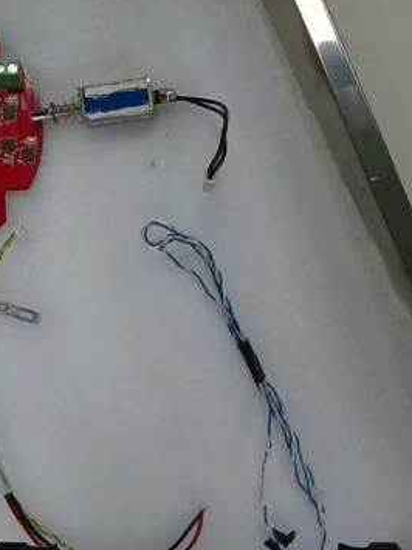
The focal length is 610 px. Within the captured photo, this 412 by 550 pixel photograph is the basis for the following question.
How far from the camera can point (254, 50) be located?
0.863 feet

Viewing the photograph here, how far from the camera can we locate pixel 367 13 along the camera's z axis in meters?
0.267

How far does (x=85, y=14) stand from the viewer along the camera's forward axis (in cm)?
25.9

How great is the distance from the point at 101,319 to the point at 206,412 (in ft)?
0.206

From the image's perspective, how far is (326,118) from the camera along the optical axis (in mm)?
259

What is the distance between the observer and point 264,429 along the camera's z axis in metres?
0.276

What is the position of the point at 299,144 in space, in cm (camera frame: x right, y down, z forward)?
(4.1, -5.7, 26.7)

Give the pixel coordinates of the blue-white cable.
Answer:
[250, 358]

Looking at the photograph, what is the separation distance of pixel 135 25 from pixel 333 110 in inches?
3.65

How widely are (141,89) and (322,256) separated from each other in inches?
4.17

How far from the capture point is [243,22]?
0.262 m

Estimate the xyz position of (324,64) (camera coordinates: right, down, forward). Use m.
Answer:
(0.047, -0.083, 0.239)

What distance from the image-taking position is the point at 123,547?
0.913 ft

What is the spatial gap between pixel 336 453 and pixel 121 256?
131 millimetres

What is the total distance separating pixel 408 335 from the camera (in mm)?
270
